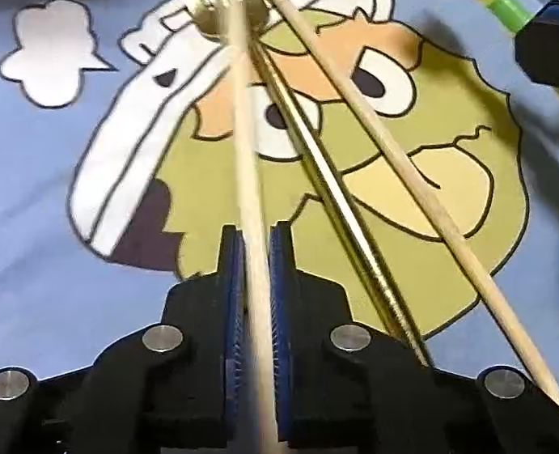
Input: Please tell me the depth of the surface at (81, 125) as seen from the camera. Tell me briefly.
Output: The z-distance from the camera to the surface at (81, 125) is 0.143 m.
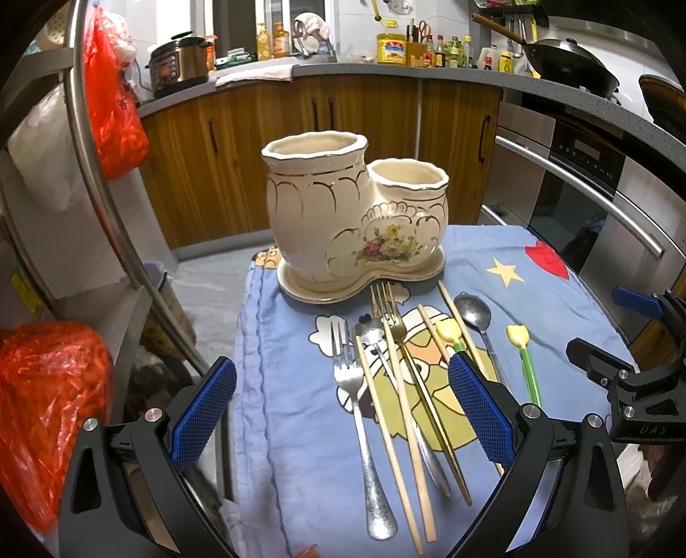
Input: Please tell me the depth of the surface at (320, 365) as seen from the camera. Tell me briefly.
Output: The z-distance from the camera to the surface at (320, 365) is 0.217 m.
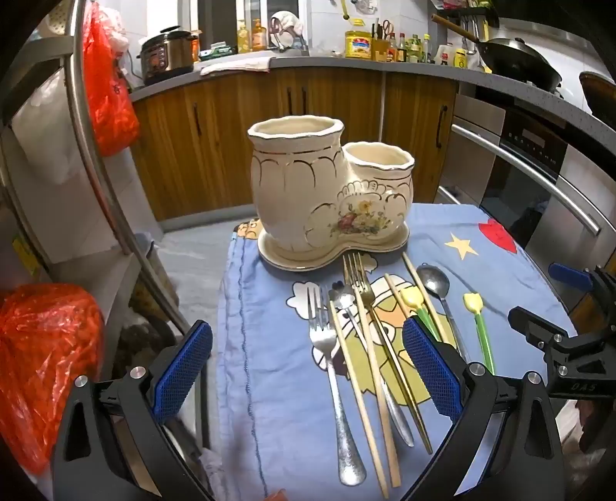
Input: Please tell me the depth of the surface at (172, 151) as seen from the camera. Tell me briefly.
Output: The z-distance from the camera to the surface at (172, 151) is 0.874 m.
